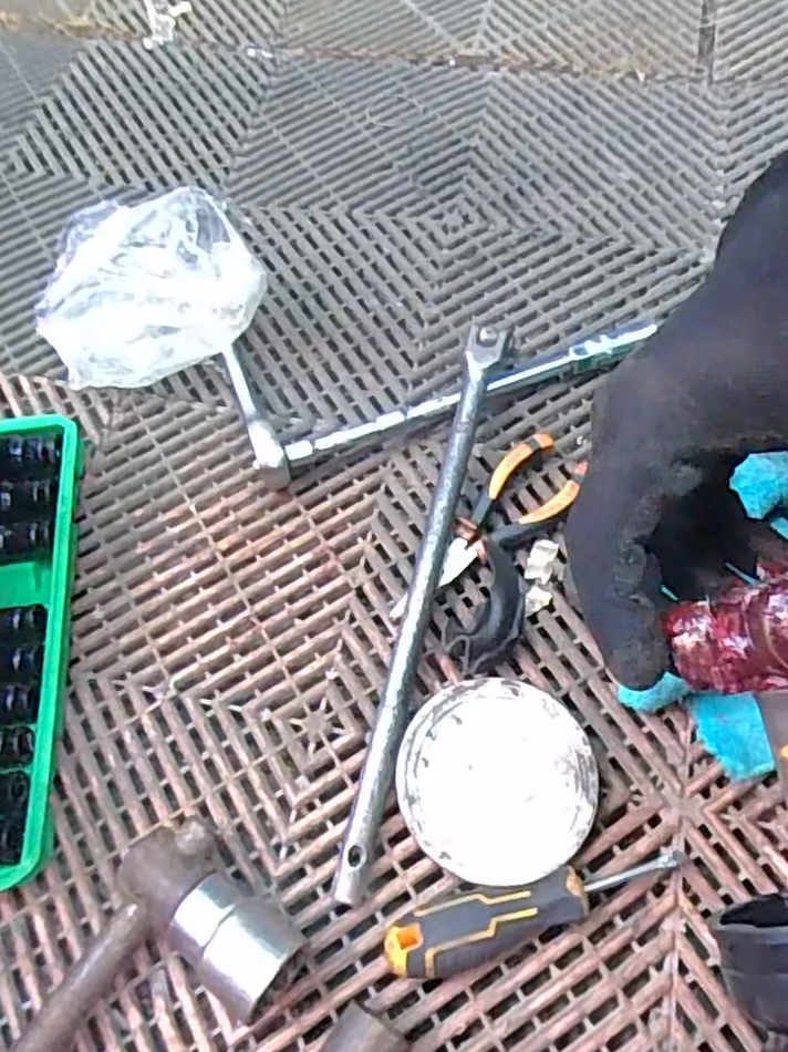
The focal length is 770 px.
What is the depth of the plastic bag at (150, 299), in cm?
54.3
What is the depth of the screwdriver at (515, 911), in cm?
37.2
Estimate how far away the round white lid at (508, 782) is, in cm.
41.1
